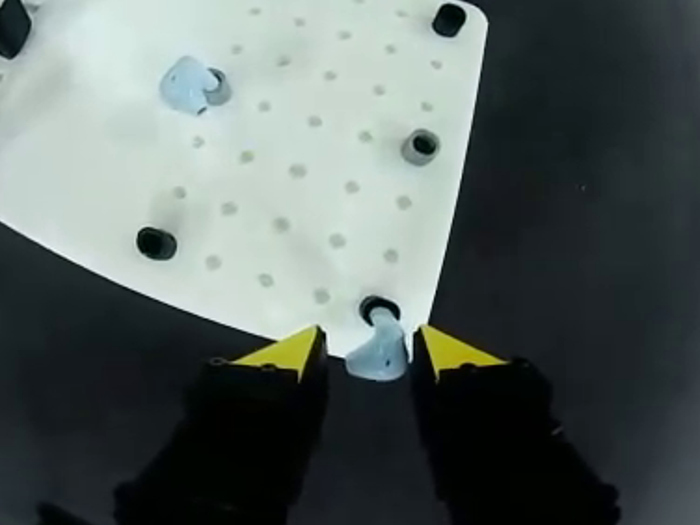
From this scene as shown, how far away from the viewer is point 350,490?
144 mm

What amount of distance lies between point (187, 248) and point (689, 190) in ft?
0.86

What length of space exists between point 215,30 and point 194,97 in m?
0.05

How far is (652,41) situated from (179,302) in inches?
11.70

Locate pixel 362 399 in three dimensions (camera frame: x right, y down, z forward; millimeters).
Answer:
(4, 53, 145)

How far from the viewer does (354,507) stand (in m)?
0.14

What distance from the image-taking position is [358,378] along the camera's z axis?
145 millimetres

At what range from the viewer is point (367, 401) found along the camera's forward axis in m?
0.14

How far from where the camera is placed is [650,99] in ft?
0.54

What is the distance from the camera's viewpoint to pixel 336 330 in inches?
5.48

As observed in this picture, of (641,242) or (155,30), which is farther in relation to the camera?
(641,242)

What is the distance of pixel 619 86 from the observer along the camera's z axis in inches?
6.33

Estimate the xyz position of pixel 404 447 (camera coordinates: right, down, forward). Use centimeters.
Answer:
(2.0, 7.6, 14.7)

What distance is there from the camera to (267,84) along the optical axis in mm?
135

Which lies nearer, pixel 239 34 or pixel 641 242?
pixel 239 34

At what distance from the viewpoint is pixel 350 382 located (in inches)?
5.68

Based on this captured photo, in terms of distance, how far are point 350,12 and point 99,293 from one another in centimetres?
15.3

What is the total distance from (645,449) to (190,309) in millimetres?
245

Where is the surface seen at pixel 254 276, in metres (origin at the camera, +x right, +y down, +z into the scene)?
(-0.033, 0.006, 0.136)
